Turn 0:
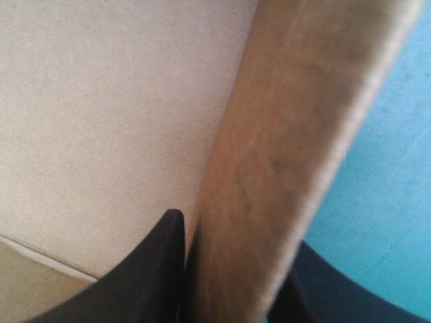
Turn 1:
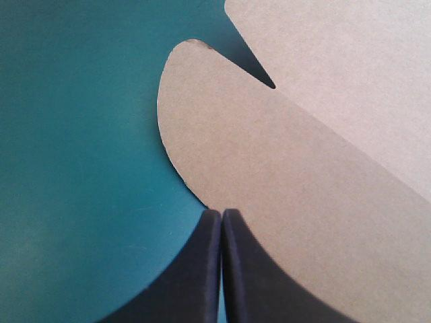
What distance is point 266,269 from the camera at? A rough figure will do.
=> 8 cm
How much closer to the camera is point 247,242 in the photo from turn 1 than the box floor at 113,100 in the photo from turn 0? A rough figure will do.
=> 7 cm
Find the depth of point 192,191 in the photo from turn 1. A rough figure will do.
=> 26 cm
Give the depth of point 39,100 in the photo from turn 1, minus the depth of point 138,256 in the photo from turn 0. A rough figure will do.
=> 21 cm
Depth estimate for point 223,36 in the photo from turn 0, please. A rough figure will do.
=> 15 cm
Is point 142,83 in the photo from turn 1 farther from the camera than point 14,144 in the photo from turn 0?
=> Yes
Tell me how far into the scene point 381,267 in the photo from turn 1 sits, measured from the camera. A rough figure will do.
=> 21 cm
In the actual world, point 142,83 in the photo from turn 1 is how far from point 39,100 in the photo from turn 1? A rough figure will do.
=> 9 cm
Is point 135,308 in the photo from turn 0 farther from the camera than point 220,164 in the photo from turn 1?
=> No
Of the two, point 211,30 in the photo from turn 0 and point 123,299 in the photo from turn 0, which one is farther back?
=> Point 211,30 in the photo from turn 0
